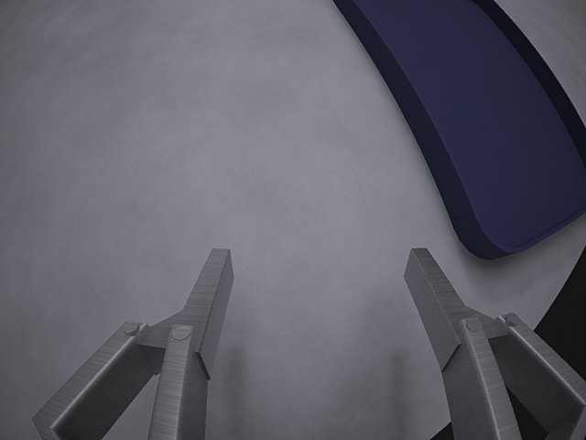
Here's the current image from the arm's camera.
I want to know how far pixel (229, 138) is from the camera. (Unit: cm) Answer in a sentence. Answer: The camera sees pixel (229, 138) at a depth of 16 centimetres.
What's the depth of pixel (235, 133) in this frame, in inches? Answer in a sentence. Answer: The depth of pixel (235, 133) is 6 inches.
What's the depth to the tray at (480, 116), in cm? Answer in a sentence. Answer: The depth of the tray at (480, 116) is 17 centimetres.
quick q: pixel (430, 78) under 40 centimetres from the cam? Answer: Yes
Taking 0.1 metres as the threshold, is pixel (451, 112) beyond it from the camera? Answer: Yes
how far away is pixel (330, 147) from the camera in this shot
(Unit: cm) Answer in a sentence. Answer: Pixel (330, 147) has a depth from the camera of 16 centimetres.
